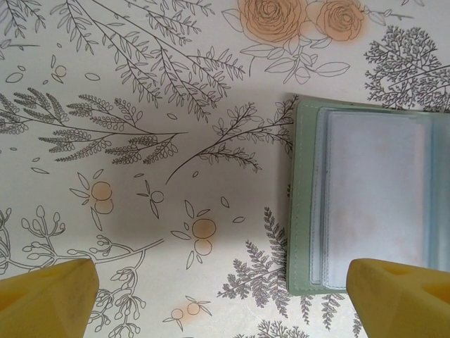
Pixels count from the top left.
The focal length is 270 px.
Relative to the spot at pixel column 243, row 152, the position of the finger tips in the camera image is lower.
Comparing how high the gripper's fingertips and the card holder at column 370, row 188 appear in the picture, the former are lower.
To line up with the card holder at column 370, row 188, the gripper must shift right.
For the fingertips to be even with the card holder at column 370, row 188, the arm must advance 0.061 m.
